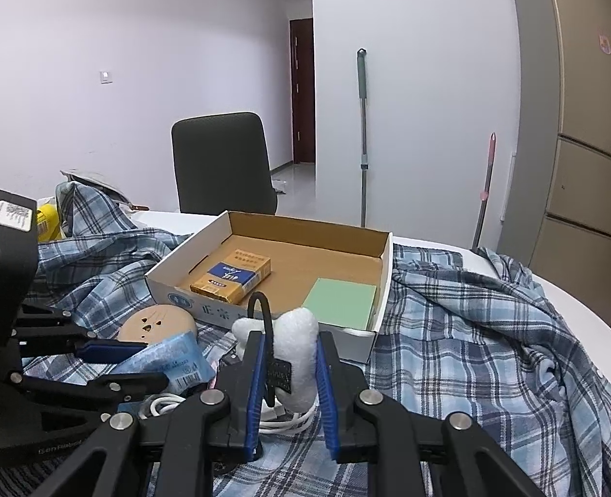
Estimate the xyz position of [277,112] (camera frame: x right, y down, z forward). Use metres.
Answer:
(-0.341, -1.747, 3.541)

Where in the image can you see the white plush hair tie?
(294,351)

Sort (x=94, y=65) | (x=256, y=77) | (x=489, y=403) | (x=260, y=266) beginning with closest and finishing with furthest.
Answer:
(x=489, y=403) < (x=260, y=266) < (x=94, y=65) < (x=256, y=77)

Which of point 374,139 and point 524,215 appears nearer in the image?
point 524,215

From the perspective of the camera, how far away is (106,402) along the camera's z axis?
120 millimetres

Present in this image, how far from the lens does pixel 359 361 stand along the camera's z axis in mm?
243

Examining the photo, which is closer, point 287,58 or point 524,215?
point 524,215

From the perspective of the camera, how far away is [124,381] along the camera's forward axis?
143mm

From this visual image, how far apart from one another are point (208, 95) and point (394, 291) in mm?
2603

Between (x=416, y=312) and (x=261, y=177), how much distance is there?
998 millimetres

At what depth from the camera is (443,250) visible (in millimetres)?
425

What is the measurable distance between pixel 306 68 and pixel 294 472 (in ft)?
14.034

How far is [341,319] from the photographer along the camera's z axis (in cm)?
27.6

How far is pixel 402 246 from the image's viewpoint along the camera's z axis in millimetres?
439

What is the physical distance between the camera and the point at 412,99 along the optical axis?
1129 millimetres

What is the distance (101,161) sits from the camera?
149.0 cm

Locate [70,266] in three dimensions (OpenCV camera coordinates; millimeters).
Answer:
(-305, 20, 301)

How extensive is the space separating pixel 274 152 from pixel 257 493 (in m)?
3.855
